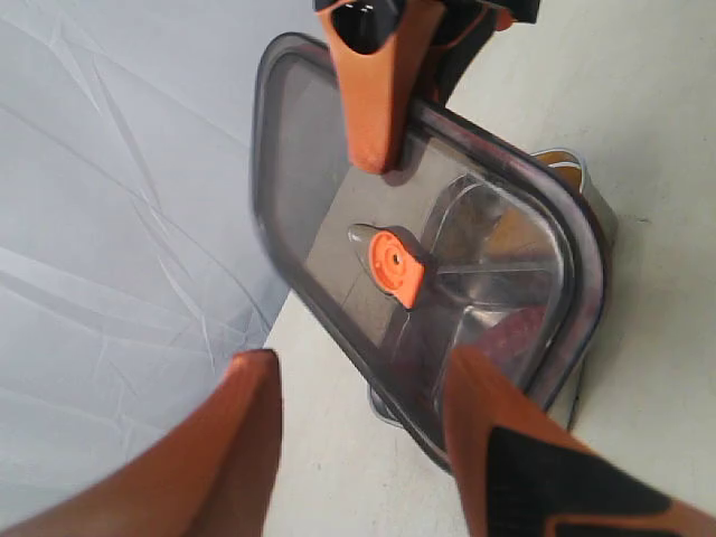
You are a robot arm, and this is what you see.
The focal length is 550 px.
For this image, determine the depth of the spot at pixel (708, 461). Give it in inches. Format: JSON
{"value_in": 11.5}
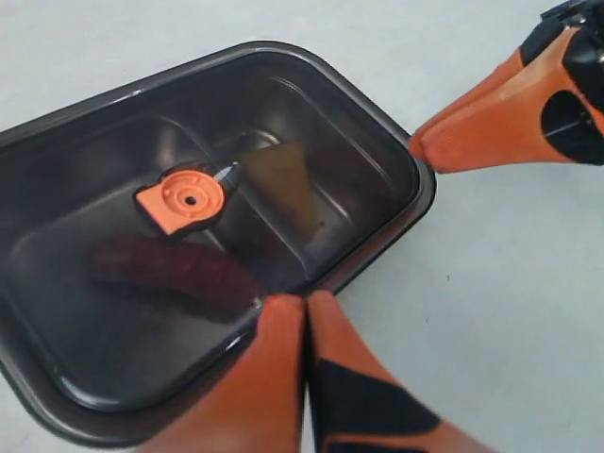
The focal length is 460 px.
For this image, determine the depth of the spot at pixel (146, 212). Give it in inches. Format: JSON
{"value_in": 8.4}
